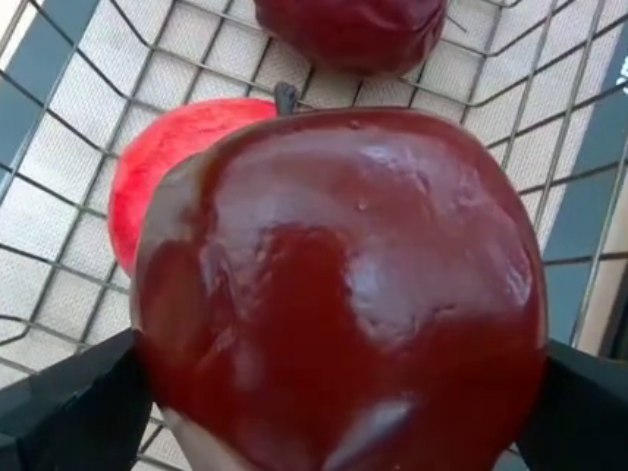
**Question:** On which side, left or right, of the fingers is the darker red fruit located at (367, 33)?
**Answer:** right

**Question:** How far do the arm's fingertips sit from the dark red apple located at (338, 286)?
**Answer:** around 4.7 centimetres

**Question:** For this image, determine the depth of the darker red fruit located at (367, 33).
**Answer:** around 18.0 centimetres

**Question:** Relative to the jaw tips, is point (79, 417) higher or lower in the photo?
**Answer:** lower

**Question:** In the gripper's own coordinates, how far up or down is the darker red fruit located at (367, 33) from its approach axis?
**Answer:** up: 7.3 centimetres

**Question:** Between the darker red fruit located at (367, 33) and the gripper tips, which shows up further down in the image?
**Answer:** the gripper tips

